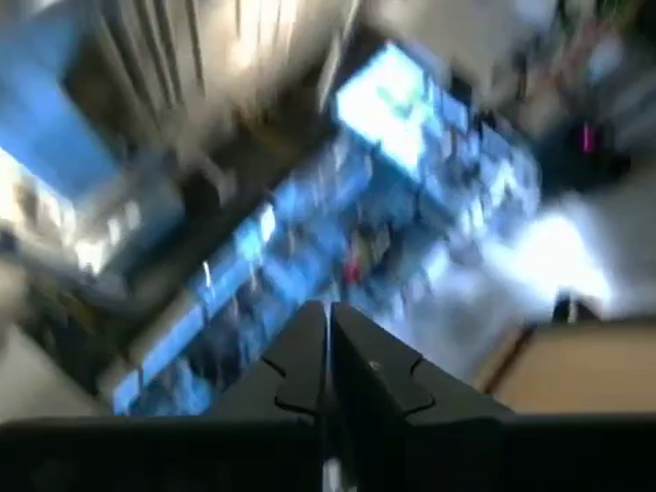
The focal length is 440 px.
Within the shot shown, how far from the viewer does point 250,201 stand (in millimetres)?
3361

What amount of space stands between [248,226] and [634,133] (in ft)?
8.507

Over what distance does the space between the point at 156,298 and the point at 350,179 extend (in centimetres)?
171.0

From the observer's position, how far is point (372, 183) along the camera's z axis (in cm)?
337.6

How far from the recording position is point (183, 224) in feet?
10.826

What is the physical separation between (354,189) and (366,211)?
192 millimetres

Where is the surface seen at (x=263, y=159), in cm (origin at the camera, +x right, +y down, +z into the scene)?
(-51.1, -67.4, 340.4)

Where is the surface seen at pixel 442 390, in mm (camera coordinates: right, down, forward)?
(16, 21, 65)

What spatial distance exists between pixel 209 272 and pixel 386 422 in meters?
3.343

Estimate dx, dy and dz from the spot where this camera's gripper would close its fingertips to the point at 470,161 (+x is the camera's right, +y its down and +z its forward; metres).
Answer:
(1.006, -0.618, 3.116)

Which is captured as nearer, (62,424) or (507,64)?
(62,424)

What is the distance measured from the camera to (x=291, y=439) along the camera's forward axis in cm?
3.4

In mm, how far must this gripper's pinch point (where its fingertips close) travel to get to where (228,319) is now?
3264

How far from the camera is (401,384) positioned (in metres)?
0.066

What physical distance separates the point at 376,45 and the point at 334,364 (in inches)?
142.85

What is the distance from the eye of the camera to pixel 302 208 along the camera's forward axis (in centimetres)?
337.1

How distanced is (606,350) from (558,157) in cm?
277.0

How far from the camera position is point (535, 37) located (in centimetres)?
298.4

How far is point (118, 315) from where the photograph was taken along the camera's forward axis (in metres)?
3.123

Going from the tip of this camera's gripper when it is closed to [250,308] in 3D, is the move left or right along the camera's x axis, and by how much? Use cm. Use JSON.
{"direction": "left", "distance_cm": 58.5}

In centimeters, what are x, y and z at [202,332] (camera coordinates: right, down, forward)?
(-93.2, 64.3, 321.4)

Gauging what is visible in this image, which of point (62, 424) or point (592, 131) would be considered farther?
point (592, 131)

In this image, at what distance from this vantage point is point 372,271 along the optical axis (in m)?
3.307

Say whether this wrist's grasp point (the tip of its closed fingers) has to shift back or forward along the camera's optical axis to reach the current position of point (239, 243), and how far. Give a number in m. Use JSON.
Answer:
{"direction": "forward", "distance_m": 3.206}

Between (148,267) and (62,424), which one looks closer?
(62,424)
